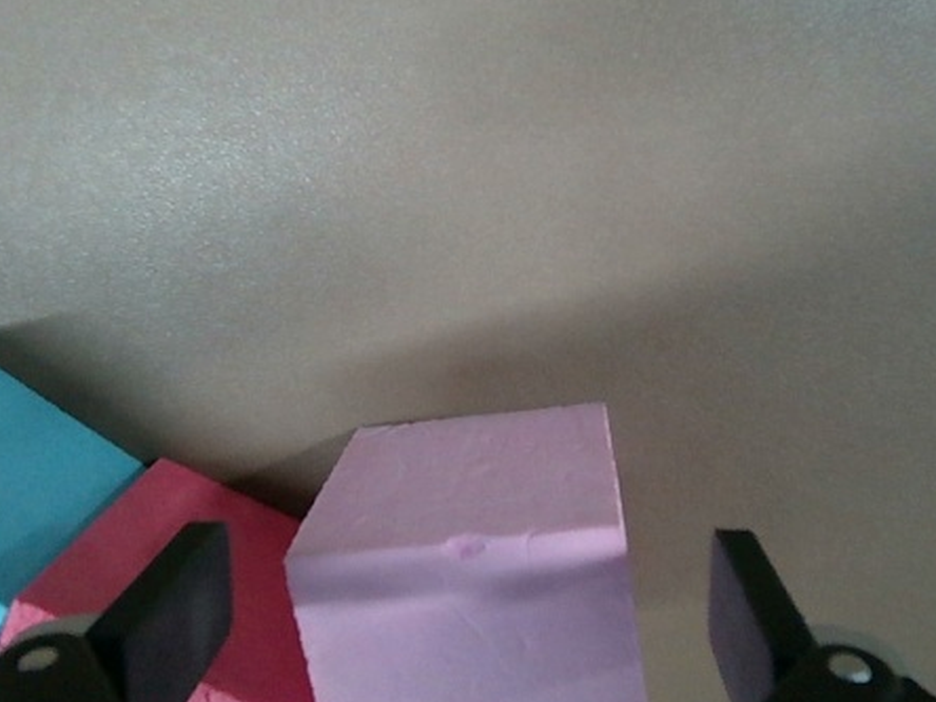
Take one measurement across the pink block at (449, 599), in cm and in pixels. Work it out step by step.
Real size ≈ 6.1 cm
Edge pixels: (298, 616), (629, 579)
Size in pixels = √((629 - 298)² + (616 - 579)²) = 333 px
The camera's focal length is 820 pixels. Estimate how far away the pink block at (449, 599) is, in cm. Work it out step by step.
Depth = focal length · real size / size in pixels = 820 · 6.1 / 333 = 15.0 cm
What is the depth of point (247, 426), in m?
0.206
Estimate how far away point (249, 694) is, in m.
0.157
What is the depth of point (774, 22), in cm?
18.3
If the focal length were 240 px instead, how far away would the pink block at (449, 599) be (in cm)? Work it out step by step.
Depth = focal length · real size / size in pixels = 240 · 6.1 / 333 = 4.4 cm
